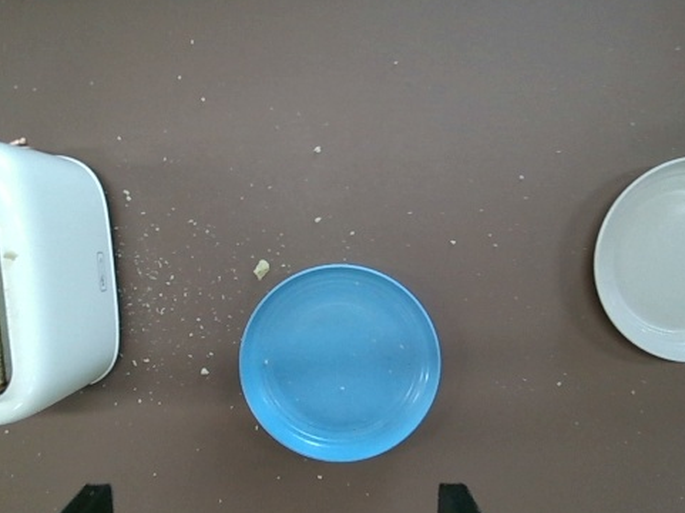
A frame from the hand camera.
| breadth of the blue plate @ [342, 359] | 19.9 cm |
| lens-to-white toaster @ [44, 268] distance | 42.2 cm |
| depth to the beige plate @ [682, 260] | 53.4 cm |
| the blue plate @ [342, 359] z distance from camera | 56.0 cm |
